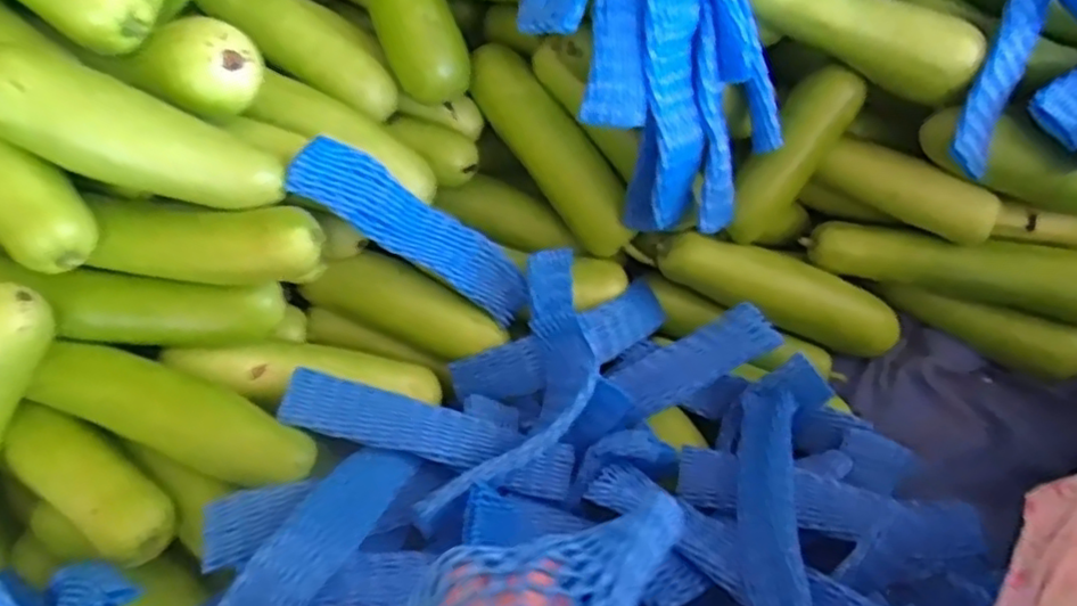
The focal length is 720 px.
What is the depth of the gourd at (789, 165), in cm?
68.1
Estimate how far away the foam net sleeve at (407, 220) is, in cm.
60.5
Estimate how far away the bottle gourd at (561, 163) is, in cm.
69.2
